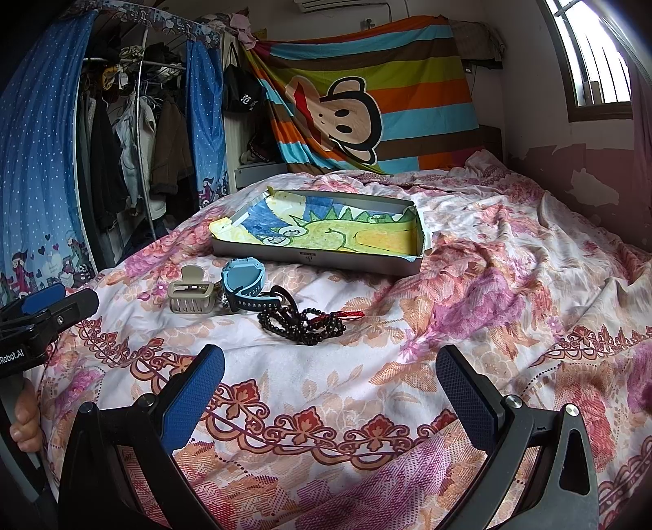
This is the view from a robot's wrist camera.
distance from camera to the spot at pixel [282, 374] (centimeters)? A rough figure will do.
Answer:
17 centimeters
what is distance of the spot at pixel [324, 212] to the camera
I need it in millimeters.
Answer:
532 millimeters
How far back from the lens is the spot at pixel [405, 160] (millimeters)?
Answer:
1539 millimeters
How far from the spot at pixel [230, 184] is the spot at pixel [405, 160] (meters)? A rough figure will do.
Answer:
1.19 meters
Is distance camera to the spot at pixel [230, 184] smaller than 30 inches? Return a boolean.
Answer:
false
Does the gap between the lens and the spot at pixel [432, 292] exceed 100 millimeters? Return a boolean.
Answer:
true
